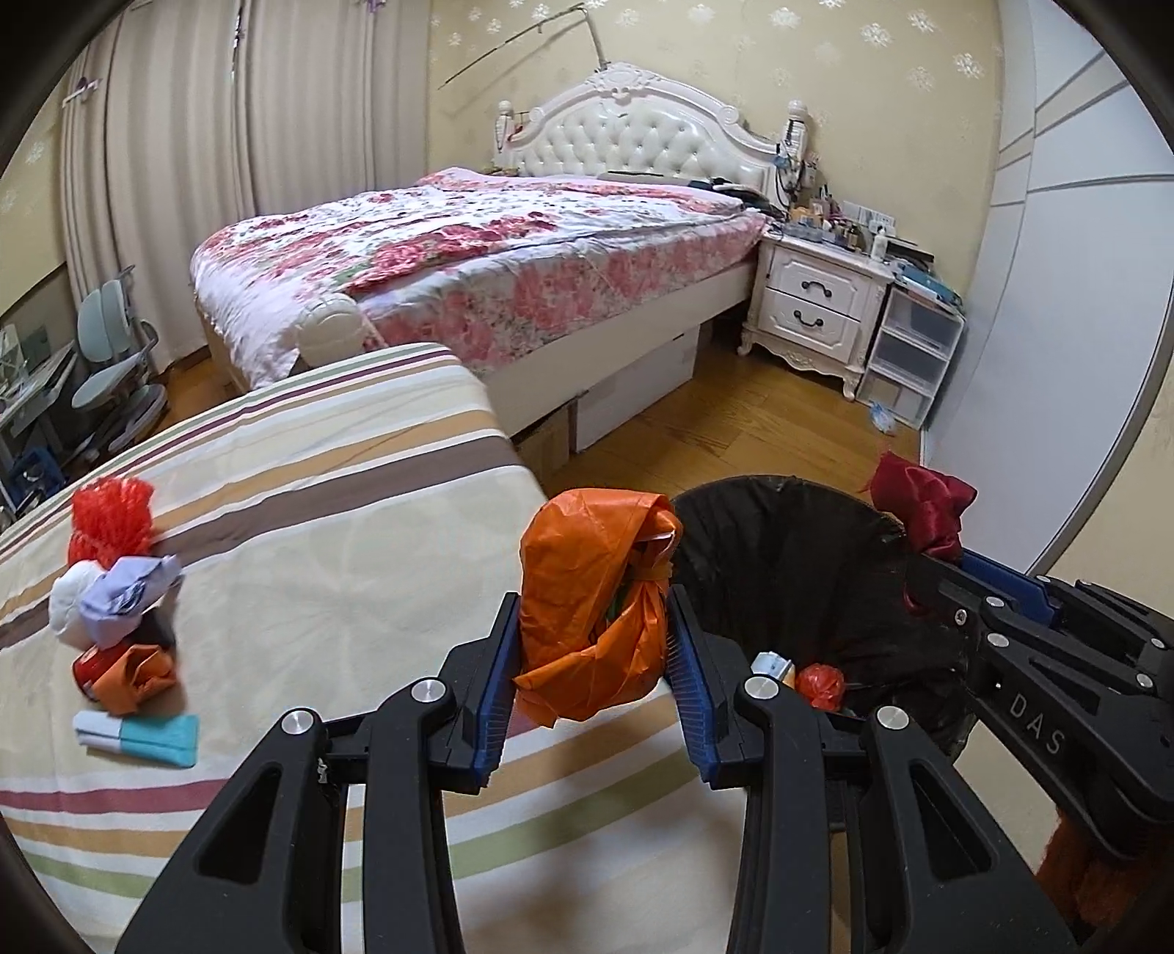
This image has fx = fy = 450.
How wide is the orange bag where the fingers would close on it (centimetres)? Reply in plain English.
The breadth of the orange bag is about 3.4 centimeters.
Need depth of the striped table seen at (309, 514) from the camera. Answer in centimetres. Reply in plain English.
In this image, the depth of the striped table is roughly 20.0 centimeters.
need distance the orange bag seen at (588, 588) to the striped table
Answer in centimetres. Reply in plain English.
A string stretched from the orange bag to the striped table would measure 17.8 centimeters.
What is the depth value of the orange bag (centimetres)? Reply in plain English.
The distance from the camera to the orange bag comes out to 9.9 centimeters.
